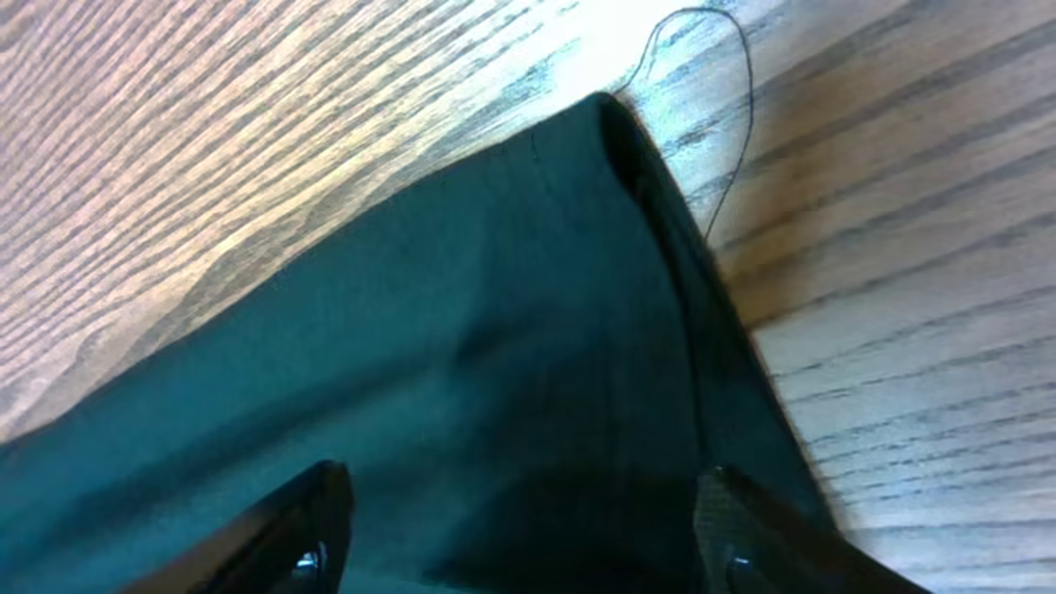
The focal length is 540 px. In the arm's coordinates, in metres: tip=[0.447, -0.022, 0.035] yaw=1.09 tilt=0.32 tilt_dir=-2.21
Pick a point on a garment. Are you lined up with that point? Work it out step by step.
Garment: at (492, 348)
Spot straight below the gripper: (572, 385)
Error right in the picture ~ -0.021 m
Error up in the picture ~ 0.006 m
Picture right, in the arm's axes = (cos(yaw), sin(yaw)) = (cos(1.09), sin(1.09)) = (0.462, 0.887)
Picture up, in the arm's axes = (-sin(yaw), cos(yaw)) = (-0.887, 0.462)
Move = error right * picture right + error up * picture up = -0.021 * (0.462, 0.887) + 0.006 * (-0.887, 0.462) = (-0.015, -0.016) m
Target = tip + move = (0.447, -0.022) + (-0.015, -0.016) = (0.432, -0.038) m
Distance to move = sqrt((-0.015)**2 + (-0.016)**2) = 0.022 m
Lined up (within 0.02 m)? 0.022 >= 0.02, so no
